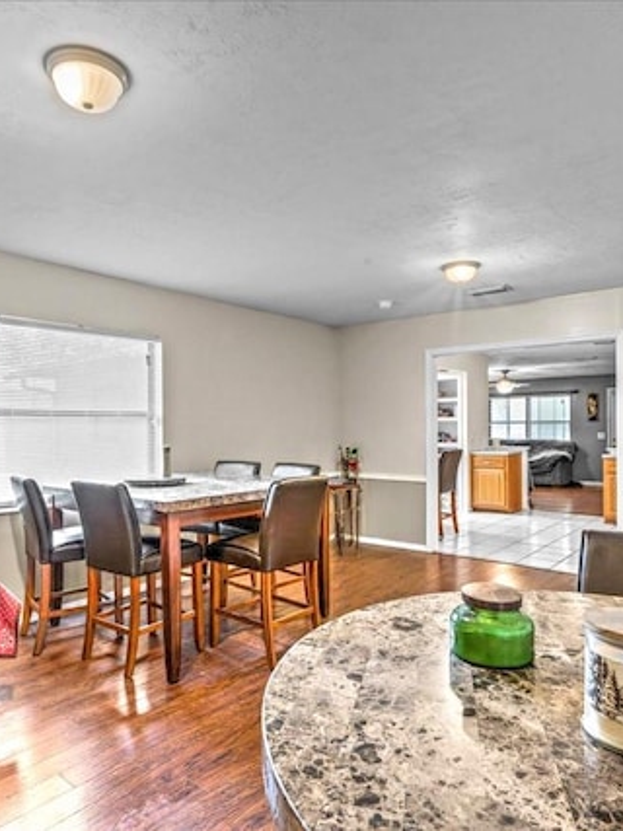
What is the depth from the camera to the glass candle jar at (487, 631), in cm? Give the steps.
Opposite edges: (491, 582), (491, 668)
Actual span across the line of sight: about 15.7 cm
Span in pixels = 668 - 582 = 86 px
Focal length: about 600 px
Depth = focal length * actual span / span in pixels = 600 * 15.7 / 86 = 109.5 cm
